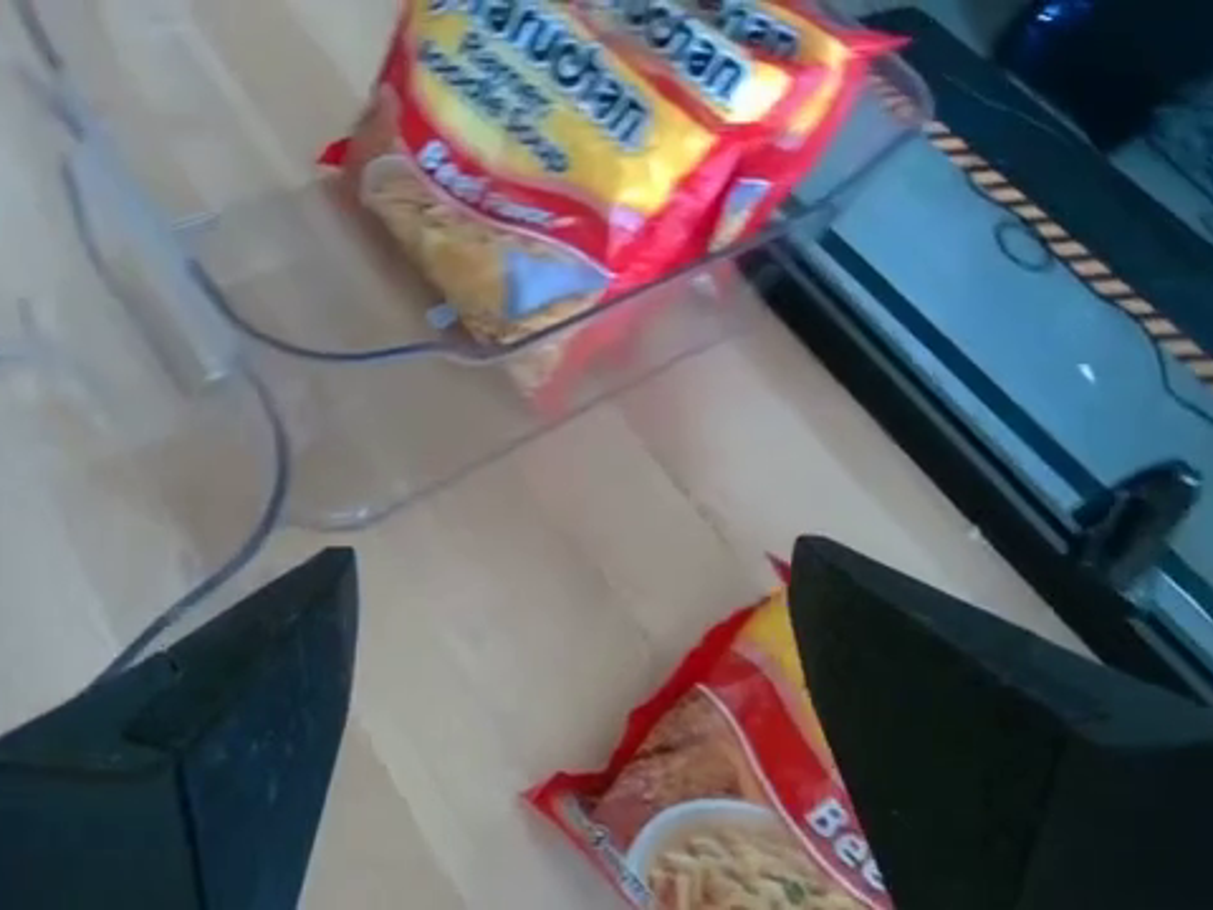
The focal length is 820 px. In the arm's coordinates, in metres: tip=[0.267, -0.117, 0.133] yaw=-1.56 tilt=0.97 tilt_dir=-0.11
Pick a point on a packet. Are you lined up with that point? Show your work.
Packet: pixel (741, 784)
Going straight down, the gripper lands at: (434, 816)
Offset right in the image ≈ 0.073 m
Offset up in the image ≈ 0.002 m
Image right, in the arm's axes = (cos(yaw), sin(yaw)) = (cos(-1.56), sin(-1.56)) = (0.011, -1.000)
Image up, in the arm's axes = (-sin(yaw), cos(yaw)) = (1.000, 0.011)
Move = offset right · image right + offset up · image up = 0.073 · (0.011, -1.000) + 0.002 · (1.000, 0.011) = (0.003, -0.073) m
Goal = tip + move = (0.267, -0.117) + (0.003, -0.073) = (0.270, -0.190) m
Distance to move = √(0.003² + (-0.073)²) = 0.073 m
Lined up (within 0.02 m)? 0.073 ≥ 0.02, so no
